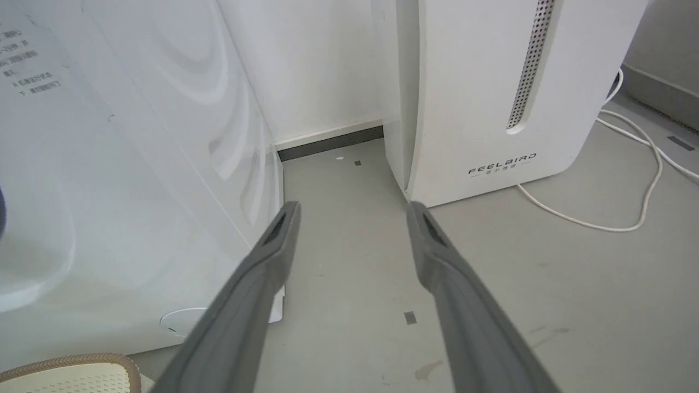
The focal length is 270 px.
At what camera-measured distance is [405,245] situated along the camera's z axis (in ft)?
1.838

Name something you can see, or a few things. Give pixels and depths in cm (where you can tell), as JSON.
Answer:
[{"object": "white cable", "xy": [659, 170]}, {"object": "basket", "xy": [71, 373], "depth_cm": 34.5}]

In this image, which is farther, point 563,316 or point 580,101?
point 580,101

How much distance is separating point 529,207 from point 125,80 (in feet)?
2.218

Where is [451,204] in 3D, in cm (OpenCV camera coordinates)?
(23.4, 2.5, 60.8)

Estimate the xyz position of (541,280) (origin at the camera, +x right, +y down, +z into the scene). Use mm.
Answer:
(336, 150, 458)

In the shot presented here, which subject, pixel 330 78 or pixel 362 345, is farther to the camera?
pixel 330 78

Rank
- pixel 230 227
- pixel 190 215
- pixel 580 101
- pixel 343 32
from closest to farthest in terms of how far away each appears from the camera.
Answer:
pixel 190 215 → pixel 230 227 → pixel 580 101 → pixel 343 32

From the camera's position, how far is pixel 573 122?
1.597 ft

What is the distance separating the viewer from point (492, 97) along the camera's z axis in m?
0.415

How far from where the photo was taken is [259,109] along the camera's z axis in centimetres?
71.1

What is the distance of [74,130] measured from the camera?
19.0 centimetres

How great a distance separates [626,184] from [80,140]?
0.883m

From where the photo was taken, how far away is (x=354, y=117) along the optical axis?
789mm

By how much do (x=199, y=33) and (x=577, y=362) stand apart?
74.7cm

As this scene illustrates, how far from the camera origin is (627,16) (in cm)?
36.0

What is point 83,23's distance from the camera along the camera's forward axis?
176mm

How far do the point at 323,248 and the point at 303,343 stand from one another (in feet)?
0.637
